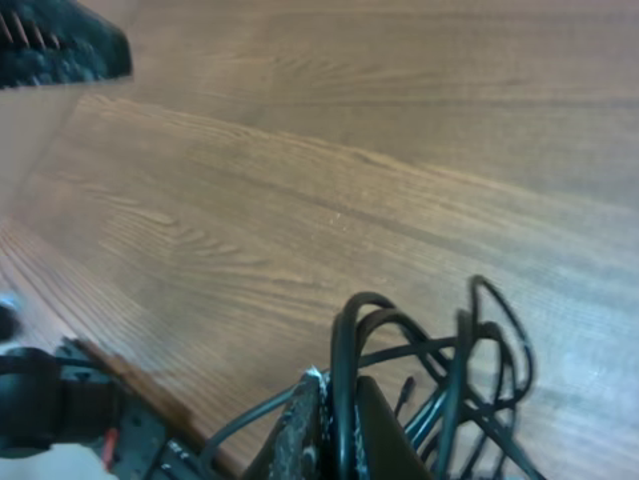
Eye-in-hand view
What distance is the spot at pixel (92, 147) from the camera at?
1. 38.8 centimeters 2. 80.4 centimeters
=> 2
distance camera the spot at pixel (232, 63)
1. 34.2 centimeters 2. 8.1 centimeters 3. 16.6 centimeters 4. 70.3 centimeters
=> 4
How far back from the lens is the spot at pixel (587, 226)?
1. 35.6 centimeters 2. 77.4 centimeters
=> 1
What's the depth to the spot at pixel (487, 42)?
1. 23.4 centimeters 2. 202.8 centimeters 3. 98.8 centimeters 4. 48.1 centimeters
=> 4
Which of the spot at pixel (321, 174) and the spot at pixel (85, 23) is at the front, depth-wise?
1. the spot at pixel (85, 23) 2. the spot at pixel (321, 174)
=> 1
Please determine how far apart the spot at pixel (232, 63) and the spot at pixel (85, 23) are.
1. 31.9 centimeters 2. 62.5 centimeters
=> 2
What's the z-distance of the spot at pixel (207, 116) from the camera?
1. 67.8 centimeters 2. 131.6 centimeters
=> 1
